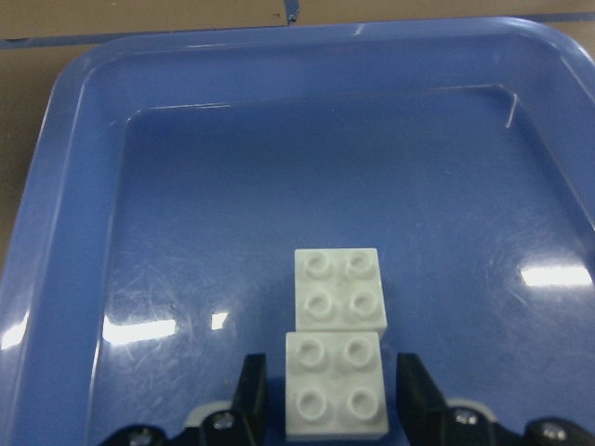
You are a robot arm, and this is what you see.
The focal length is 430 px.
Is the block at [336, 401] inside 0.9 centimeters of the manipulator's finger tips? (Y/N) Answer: N
